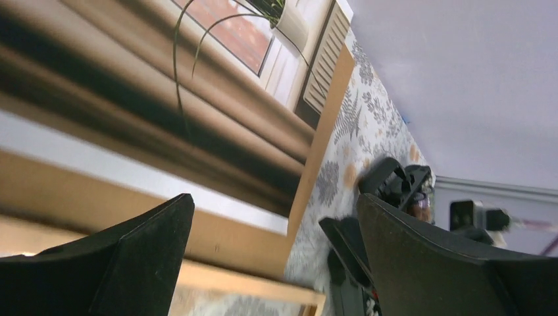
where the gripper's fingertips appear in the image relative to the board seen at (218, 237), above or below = above
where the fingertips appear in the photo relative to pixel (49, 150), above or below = below
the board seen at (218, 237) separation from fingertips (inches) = 4.7
